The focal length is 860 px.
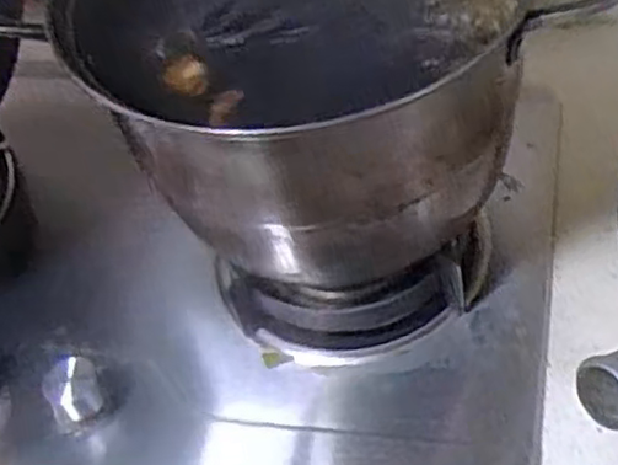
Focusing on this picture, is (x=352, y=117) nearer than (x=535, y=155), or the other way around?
(x=352, y=117)

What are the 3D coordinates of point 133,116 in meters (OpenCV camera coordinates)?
(-0.084, -0.056, 0.435)

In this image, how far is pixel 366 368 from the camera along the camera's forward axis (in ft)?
1.966

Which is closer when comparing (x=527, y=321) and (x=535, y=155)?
(x=527, y=321)

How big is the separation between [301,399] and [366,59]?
0.230 meters

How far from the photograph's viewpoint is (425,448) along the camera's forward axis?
0.554 meters

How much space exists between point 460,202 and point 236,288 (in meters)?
0.172

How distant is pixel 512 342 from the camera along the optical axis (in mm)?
590

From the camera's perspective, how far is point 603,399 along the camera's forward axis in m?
0.411

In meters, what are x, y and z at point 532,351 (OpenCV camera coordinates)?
(0.156, 0.083, 0.581)

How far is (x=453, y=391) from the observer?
57.6 centimetres

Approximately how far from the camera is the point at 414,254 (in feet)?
1.763

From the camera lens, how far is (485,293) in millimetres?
620

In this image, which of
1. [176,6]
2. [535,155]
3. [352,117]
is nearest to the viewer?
[352,117]

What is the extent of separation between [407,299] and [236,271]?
0.119 metres

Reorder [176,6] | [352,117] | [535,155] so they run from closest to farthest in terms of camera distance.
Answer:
1. [352,117]
2. [176,6]
3. [535,155]

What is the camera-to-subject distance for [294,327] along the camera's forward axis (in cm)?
61.1

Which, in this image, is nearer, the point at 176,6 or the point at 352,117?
the point at 352,117

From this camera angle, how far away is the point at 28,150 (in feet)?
2.582

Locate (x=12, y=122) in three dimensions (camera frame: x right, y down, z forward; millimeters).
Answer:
(-252, -94, 785)

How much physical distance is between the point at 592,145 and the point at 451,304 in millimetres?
258

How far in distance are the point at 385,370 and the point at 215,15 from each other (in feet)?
0.851
